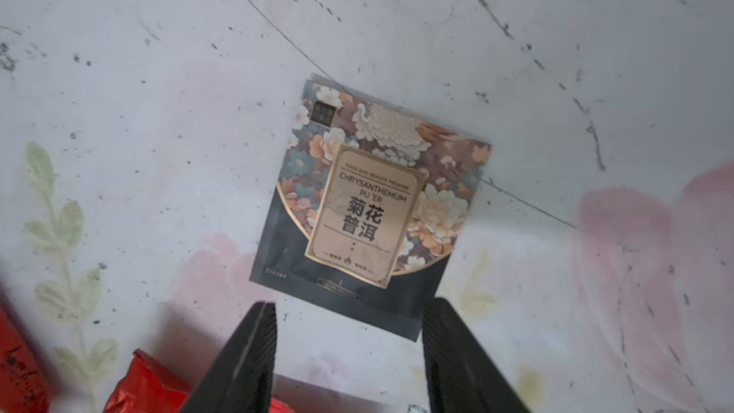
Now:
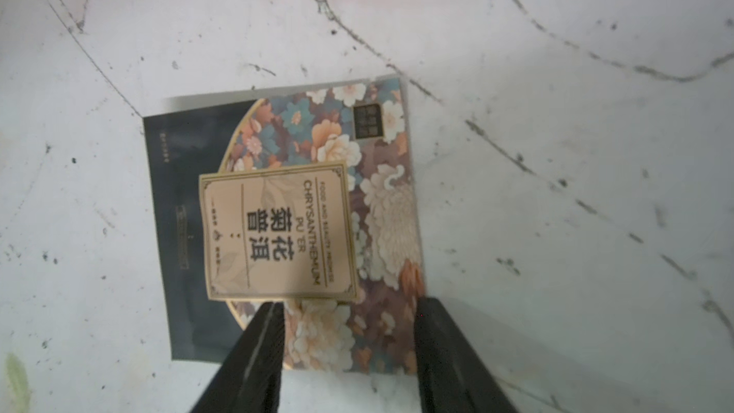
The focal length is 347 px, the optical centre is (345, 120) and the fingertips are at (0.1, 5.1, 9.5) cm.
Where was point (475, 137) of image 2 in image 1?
[480, 7]
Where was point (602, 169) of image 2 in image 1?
[554, 41]
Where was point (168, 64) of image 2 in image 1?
out of view
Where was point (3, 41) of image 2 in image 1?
out of view
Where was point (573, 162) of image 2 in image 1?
[538, 34]
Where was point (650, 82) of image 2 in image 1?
out of view
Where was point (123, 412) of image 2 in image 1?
[156, 190]
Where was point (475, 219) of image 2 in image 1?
[468, 64]
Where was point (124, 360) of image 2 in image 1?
[160, 150]
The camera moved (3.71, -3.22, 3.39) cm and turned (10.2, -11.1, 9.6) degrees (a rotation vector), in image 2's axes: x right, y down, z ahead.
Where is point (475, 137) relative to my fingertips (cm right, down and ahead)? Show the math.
In image 1: (480, 7)
Lens distortion: small, but non-square pixels can throw off triangulation
Depth by eye ≈ 9.6 cm
Right of the camera = (x - centre x) × depth / focal length = (475 - 345) × 9.6 / 347 = 3.6 cm
Down from the camera = (y - centre y) × depth / focal length = (137 - 120) × 9.6 / 347 = 0.5 cm
Offset = (right, down, depth) - fingertips = (3.6, 0.5, 9.6) - (0.1, 5.1, 9.5) = (3.5, -4.6, 0.1) cm
Would the fingertips close on that exact spot? no
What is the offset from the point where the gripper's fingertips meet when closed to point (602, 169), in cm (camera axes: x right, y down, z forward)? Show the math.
In image 1: (554, 41)
Lens distortion: small, but non-square pixels can throw off triangulation
Depth by eye ≈ 8.6 cm
Right of the camera = (x - centre x) × depth / focal length = (602 - 345) × 8.6 / 347 = 6.4 cm
Down from the camera = (y - centre y) × depth / focal length = (169 - 120) × 8.6 / 347 = 1.2 cm
Offset = (right, down, depth) - fingertips = (6.4, 1.2, 8.6) - (0.1, 5.1, 9.5) = (6.3, -3.9, -0.9) cm
Would the fingertips close on that exact spot? no
